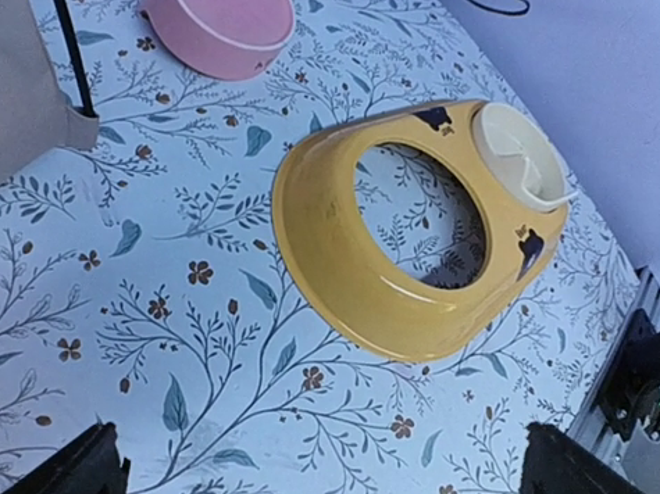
**Compared to the spot at (11, 70), how much farther from the lens is the spot at (371, 53) (inches)? No need to be exact.**
12

**Compared to the spot at (103, 365), how much farther from the lens is the spot at (375, 182) (inches)? No need to be exact.**
6

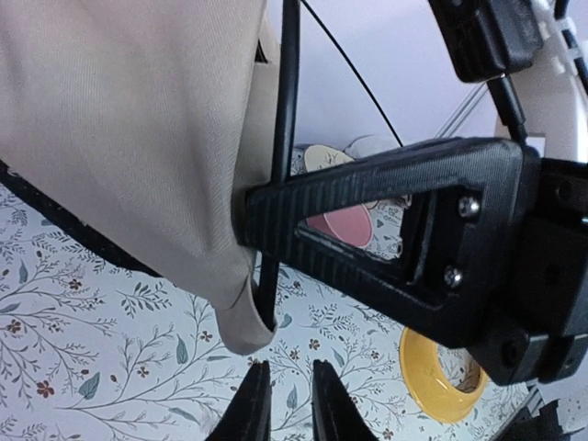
**Compared to the spot at (31, 286), how much farther from the lens is the spot at (395, 127) (inches)? No need to be exact.**
20

**Compared to the spot at (228, 28), how much farther from the lens is the spot at (303, 284) (inches)? No need to be exact.**
15

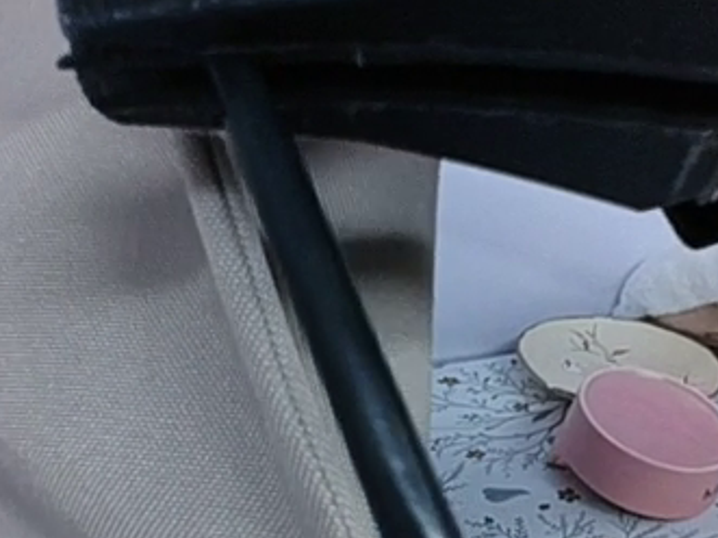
**Compared to the spot at (311, 465), how much farther from the lens is the spot at (606, 495) (inches)? No need to be exact.**
14

